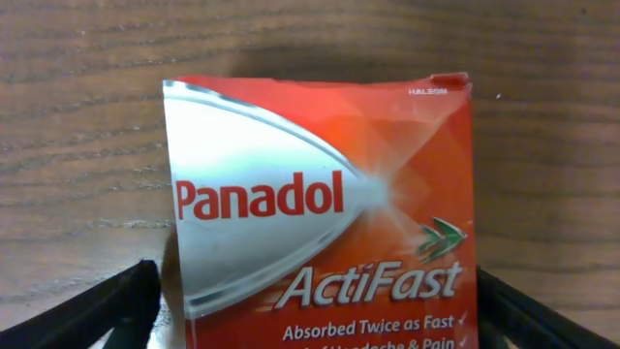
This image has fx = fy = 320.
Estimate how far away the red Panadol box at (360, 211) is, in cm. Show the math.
Physical size ≈ 6.6 cm
Edges: (176, 213), (473, 211)
Apparent size = √((473 - 176)² + (213 - 211)²) = 297 px
Distance = focal length × physical size / apparent size = 320 × 6.6 / 297 = 7.1 cm
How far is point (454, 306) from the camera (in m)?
0.069
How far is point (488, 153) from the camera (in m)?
0.105
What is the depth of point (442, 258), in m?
0.069
